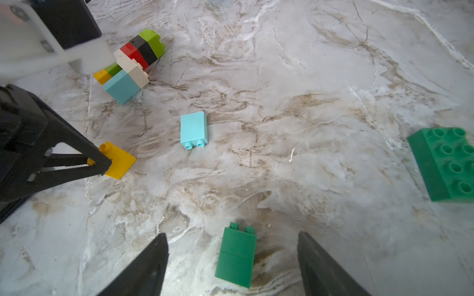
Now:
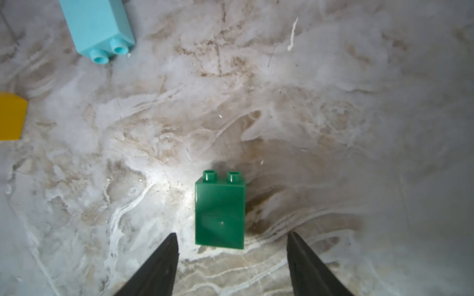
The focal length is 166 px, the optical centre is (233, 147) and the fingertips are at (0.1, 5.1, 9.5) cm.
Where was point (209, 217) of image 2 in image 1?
[229, 255]
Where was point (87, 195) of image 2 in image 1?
[144, 225]
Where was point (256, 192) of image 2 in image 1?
[263, 247]
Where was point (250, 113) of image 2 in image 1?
[264, 191]
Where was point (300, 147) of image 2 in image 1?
[295, 219]
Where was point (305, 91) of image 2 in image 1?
[298, 185]
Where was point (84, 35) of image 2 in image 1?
[185, 135]
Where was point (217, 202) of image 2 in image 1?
[237, 244]
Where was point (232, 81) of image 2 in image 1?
[256, 171]
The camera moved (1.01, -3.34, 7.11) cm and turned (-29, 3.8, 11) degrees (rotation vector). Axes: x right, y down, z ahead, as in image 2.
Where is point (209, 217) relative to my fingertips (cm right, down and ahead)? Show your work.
Match in image 1: (229, 255)
Lens distortion: small
Corrected for the turn = (229, 255) rotated by (29, -3.8, -11) degrees = (229, 159)
Disparity in y = 159 - 217 = -58 px
Pixels from centre = 159 - 147 = 12 px
Depth = (focal length * move down - pixels from centre * move ahead) / disparity = (166 * (-3.34) - 12 * 7.11) / (-58) = (-554.44 - 85.32) / (-58) = -639.76 / (-58) = 11.0 cm
Right of the camera ~ -1.6 cm
Down from the camera ~ 4.3 cm
From the fingertips = (right, down, depth) - fingertips = (-1.6, 4.3, 11.0) - (0.1, 5.1, 9.5) = (-1.7, -0.8, 1.5) cm
Would the fingertips close on that exact spot? no
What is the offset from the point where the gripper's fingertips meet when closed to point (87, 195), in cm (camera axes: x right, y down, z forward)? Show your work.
Match in image 1: (144, 225)
Lens distortion: small
Corrected for the turn = (144, 225) rotated by (29, -3.8, -11) degrees = (148, 152)
Disparity in x = 148 - 87 = 61 px
Pixels from centre = 148 - 233 = -85 px
Depth = (focal length * move right - pixels from centre * move ahead) / disparity = (166 * 1.01 - (-85) * 7.11) / 61 = (167.66 - (-604.35)) / 61 = 772.01 / 61 = 12.7 cm
Right of the camera ~ -11.2 cm
Down from the camera ~ 3.4 cm
From the fingertips = (right, down, depth) - fingertips = (-11.2, 3.4, 12.7) - (0.1, 5.1, 9.5) = (-11.3, -1.7, 3.2) cm
Would the fingertips close on that exact spot? no
